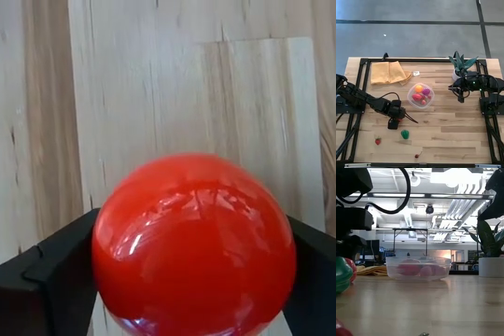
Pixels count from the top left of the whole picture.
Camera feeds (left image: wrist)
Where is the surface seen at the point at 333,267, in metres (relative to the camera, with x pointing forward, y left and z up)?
(0.068, -0.037, -0.022)

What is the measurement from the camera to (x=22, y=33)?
102 millimetres

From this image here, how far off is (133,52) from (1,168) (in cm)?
6.0

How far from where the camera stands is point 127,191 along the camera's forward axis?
7.6 cm

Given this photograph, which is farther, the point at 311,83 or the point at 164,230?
the point at 311,83

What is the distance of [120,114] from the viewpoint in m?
0.103

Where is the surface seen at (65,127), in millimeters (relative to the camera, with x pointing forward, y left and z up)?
(103, 35, 14)

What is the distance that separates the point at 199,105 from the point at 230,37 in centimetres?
2.6

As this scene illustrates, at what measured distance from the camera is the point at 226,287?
0.070m

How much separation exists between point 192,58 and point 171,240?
0.211ft

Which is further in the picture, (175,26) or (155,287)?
(175,26)

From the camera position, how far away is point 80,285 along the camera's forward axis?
3.03 inches

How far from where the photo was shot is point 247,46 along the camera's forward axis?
0.340 ft

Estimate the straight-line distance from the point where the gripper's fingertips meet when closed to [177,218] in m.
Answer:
0.041

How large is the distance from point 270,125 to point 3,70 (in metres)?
0.094

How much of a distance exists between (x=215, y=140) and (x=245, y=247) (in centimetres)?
4.4

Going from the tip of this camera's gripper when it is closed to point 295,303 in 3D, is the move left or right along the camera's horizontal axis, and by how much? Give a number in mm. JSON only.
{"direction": "right", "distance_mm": 28}

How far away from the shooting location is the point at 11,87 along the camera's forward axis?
10.2cm

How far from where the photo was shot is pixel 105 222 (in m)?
0.075

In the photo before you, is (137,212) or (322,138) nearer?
(137,212)

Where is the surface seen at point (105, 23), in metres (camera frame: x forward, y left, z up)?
(0.103, 0.021, 0.049)

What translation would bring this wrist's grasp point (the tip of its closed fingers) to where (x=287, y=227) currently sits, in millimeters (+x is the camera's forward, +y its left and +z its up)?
(-33, -22, 5)

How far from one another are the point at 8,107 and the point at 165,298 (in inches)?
3.20

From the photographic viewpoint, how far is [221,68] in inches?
4.08
